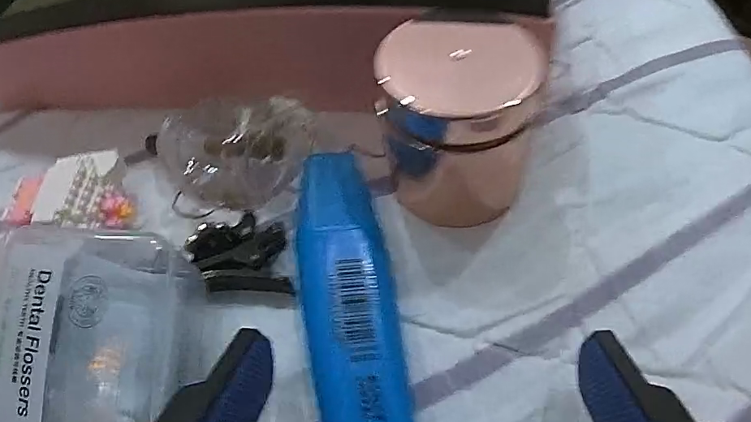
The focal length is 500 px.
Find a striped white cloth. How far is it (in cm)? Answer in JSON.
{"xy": [659, 222], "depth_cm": 15.2}
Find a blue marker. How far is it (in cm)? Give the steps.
Position in the image: (343, 267)
Edges: (306, 332), (398, 317)
Size in pixels = √((398 − 306)² + (332 − 317)²) = 93 px
True size ≈ 2.4 cm
Distance from the camera = focal length × true size / size in pixels = 500 × 2.4 / 93 = 12.9 cm
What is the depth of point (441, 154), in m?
0.130
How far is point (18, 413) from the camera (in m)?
0.088
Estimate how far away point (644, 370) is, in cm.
12.6
